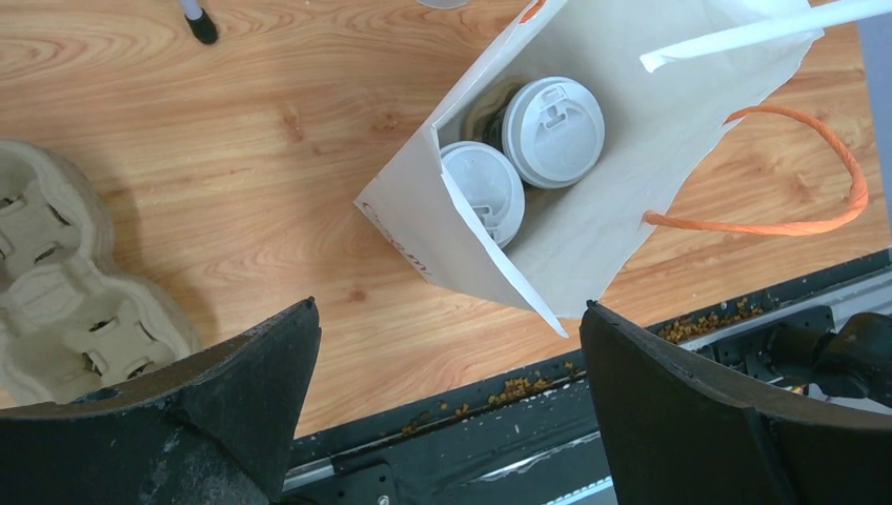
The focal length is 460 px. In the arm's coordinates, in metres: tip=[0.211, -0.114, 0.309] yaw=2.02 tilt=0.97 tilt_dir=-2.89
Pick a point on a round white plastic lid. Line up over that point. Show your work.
Round white plastic lid: at (552, 128)
Going straight down, the gripper lands at: (365, 288)
Offset right in the picture ≈ 0.135 m
Offset up in the picture ≈ 0.131 m
Picture right, in the arm's axes = (cos(yaw), sin(yaw)) = (cos(2.02), sin(2.02)) = (-0.434, 0.901)
Picture up, in the arm's axes = (-sin(yaw), cos(yaw)) = (-0.901, -0.434)
Move = offset right × picture right + offset up × picture up = 0.135 × (-0.434, 0.901) + 0.131 × (-0.901, -0.434) = (-0.177, 0.065) m
Goal = tip + move = (0.211, -0.114) + (-0.177, 0.065) = (0.034, -0.049) m
Distance to move = √((-0.177)² + 0.065²) = 0.189 m
Already lined up (within 0.02 m)? 0.189 ≥ 0.02, so no
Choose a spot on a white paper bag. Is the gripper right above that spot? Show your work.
White paper bag: at (578, 39)
Going straight down, the gripper lands at: (365, 288)
Offset right in the picture ≈ 0.151 m
Offset up in the picture ≈ 0.203 m
Picture right, in the arm's axes = (cos(yaw), sin(yaw)) = (cos(2.02), sin(2.02)) = (-0.434, 0.901)
Picture up, in the arm's axes = (-sin(yaw), cos(yaw)) = (-0.901, -0.434)
Move = offset right × picture right + offset up × picture up = 0.151 × (-0.434, 0.901) + 0.203 × (-0.901, -0.434) = (-0.248, 0.048) m
Goal = tip + move = (0.211, -0.114) + (-0.248, 0.048) = (-0.037, -0.066) m
Distance to move = √((-0.248)² + 0.048²) = 0.253 m
Lined up (within 0.02 m)? 0.253 ≥ 0.02, so no
